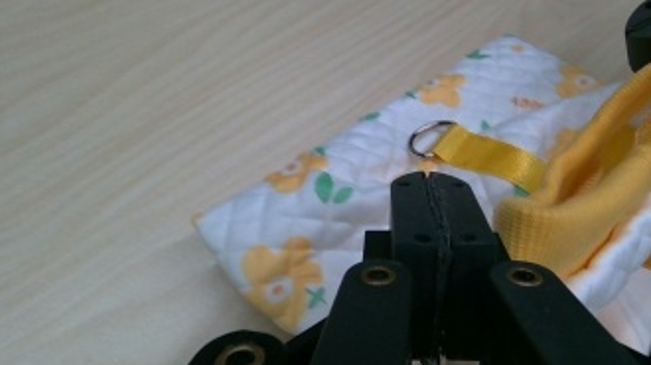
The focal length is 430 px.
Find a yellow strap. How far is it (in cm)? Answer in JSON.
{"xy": [472, 152], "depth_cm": 17.5}
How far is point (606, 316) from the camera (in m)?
0.185
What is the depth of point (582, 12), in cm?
31.3
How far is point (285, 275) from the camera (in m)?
0.146
